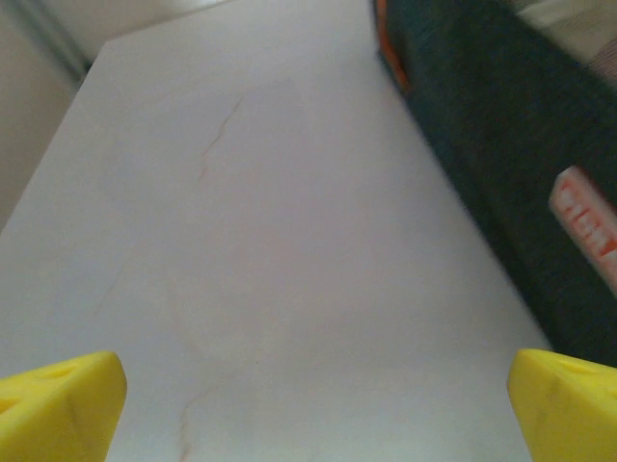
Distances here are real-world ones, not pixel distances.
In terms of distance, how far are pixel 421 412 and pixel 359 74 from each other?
0.813 feet

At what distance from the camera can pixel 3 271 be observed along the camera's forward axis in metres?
0.28

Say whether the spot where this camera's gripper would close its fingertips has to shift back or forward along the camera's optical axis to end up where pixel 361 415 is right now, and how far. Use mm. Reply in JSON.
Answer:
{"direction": "forward", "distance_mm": 69}

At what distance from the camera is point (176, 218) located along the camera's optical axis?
0.862ft

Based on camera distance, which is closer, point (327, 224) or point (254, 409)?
point (254, 409)

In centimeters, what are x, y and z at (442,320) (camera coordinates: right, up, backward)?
(6.2, -4.2, -17.6)

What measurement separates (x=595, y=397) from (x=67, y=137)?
0.45 metres

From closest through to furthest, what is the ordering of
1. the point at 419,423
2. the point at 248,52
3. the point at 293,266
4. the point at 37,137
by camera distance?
the point at 419,423
the point at 293,266
the point at 248,52
the point at 37,137

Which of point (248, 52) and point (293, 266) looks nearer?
point (293, 266)

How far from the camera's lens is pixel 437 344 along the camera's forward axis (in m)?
0.17

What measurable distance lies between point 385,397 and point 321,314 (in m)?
0.05

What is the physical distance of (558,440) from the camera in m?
0.08

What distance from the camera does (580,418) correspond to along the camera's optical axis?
70mm

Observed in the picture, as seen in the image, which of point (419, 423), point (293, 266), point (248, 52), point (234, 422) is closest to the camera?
point (419, 423)

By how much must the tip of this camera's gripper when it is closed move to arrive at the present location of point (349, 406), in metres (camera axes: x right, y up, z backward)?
(0.016, -0.043, -0.072)

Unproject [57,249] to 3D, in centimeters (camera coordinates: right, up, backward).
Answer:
(-18.7, -1.4, -27.9)

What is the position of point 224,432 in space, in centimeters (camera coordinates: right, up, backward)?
(-3.9, -9.3, -17.4)

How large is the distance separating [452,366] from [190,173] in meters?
0.22

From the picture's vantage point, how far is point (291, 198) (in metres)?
0.24

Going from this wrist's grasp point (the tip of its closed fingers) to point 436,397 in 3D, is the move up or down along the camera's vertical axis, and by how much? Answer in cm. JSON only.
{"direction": "down", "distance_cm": 3.5}

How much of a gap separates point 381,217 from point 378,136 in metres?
0.07

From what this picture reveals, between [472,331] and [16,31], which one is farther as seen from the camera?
[16,31]

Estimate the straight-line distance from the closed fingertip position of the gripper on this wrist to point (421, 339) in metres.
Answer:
0.10

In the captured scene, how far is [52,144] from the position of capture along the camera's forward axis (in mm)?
376

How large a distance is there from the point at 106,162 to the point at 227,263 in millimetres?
182

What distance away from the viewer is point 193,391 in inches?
7.45

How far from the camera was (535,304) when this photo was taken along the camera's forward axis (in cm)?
16.1
